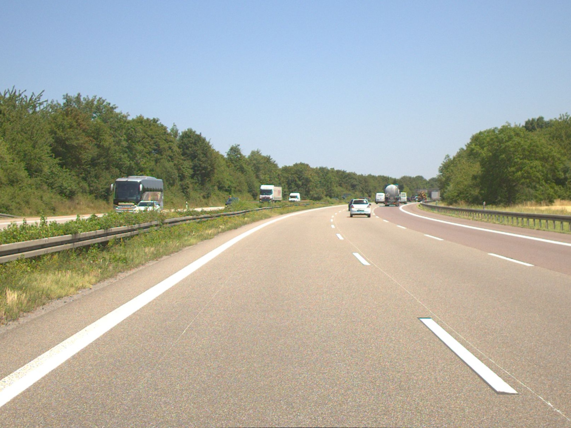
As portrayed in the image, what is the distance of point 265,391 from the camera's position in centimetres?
970

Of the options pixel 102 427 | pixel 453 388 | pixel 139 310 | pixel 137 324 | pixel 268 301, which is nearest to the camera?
pixel 102 427

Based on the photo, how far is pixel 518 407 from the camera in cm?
898

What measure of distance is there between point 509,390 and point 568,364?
1735mm

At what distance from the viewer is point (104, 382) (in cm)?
1006

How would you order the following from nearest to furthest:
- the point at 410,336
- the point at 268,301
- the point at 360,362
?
the point at 360,362
the point at 410,336
the point at 268,301

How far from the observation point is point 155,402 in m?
9.18

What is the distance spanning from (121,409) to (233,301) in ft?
29.7

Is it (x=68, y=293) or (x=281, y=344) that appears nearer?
(x=281, y=344)

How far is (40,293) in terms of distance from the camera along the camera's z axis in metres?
18.1

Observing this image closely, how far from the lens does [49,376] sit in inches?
409

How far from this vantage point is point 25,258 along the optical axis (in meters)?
20.5

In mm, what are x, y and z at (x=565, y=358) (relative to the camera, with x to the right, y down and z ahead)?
(2699, 1384, 11756)

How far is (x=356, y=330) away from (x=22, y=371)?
15.3ft

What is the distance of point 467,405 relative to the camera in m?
9.06

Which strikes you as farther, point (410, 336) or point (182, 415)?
point (410, 336)

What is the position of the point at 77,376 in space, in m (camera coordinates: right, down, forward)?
(-1.75, 1.36, 10.36)

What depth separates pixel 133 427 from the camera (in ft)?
26.7

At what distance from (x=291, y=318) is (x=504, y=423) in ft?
23.7

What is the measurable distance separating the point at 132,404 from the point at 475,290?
1182 centimetres

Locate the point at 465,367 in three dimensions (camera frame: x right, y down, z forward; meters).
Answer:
(1.64, 1.39, 11.10)

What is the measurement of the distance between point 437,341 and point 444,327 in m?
1.43

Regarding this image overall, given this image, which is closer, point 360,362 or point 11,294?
point 360,362
